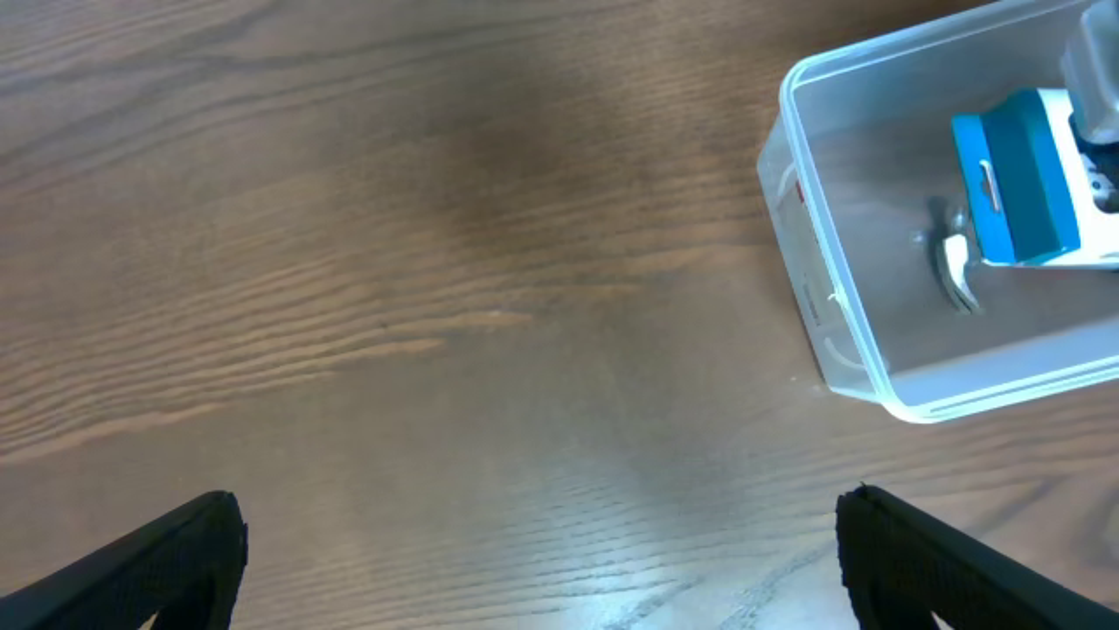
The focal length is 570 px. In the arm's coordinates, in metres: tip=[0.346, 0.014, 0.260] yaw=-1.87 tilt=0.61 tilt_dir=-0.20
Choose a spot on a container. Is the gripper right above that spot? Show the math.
Container: pixel (857, 165)
Where the gripper would land: (588, 433)
Offset right in the image ≈ 0.177 m
Offset up in the image ≈ 0.176 m
Image right, in the arm's axes = (cos(yaw), sin(yaw)) = (cos(-1.87), sin(-1.87)) = (-0.295, -0.956)
Image up, in the arm's axes = (-sin(yaw), cos(yaw)) = (0.956, -0.295)
Move = offset right · image right + offset up · image up = 0.177 · (-0.295, -0.956) + 0.176 · (0.956, -0.295) = (0.116, -0.221) m
New position = tip + move = (0.346, 0.014) + (0.116, -0.221) = (0.462, -0.207) m
Length of the move = √(0.116² + (-0.221)²) = 0.250 m
Lined up (within 0.02 m)? 0.250 ≥ 0.02, so no
